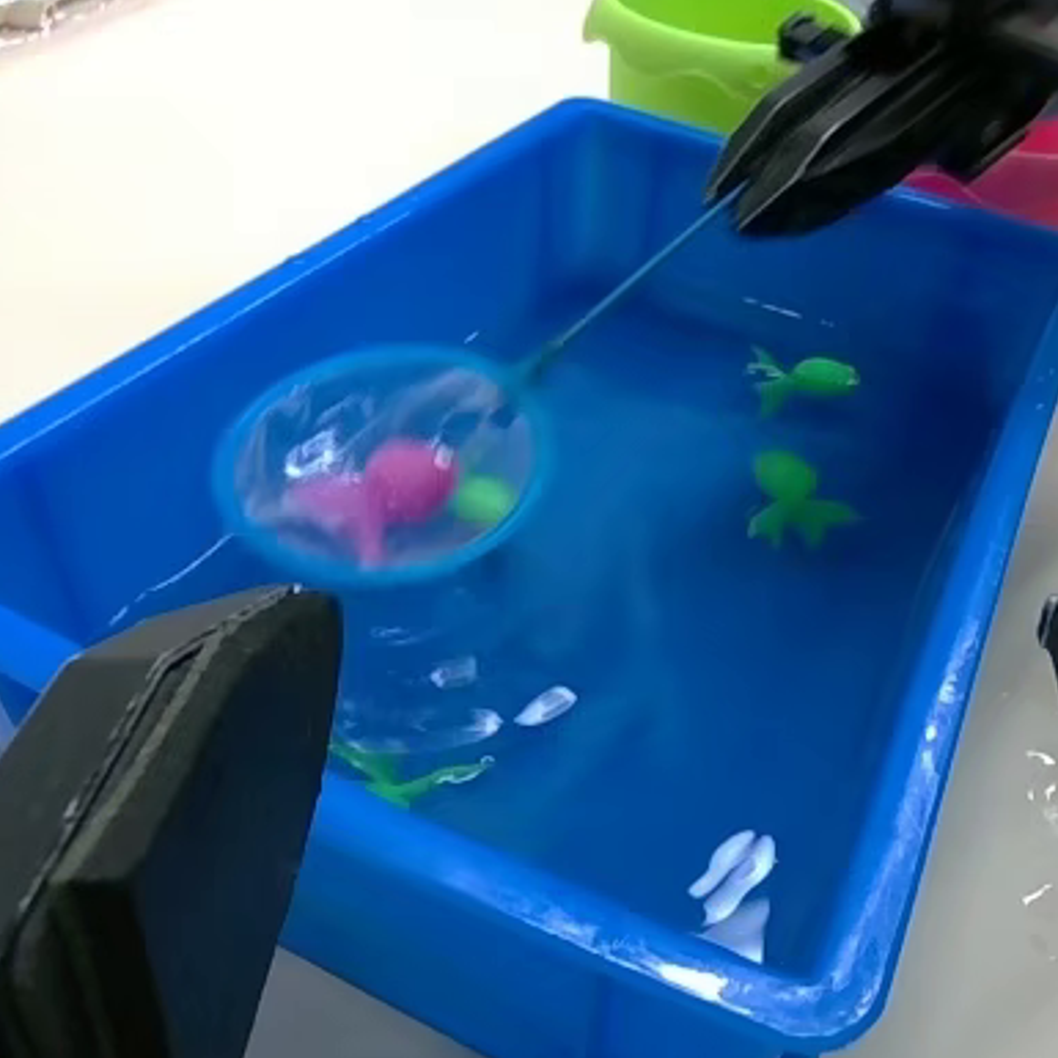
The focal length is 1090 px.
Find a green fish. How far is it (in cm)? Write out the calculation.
Position in the image: (823, 375)
Endpoints: (759, 382), (838, 360)
Size in the image = √((838 − 759)² + (382 − 360)²) = 82 px
Physical size ≈ 2.9 cm
Depth = focal length × physical size / size in the image = 1090 × 2.9 / 82 = 38.5 cm
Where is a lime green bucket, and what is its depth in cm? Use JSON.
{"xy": [682, 53], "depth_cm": 42.1}
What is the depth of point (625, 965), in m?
0.147
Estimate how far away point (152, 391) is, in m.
0.236
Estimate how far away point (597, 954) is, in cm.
14.8
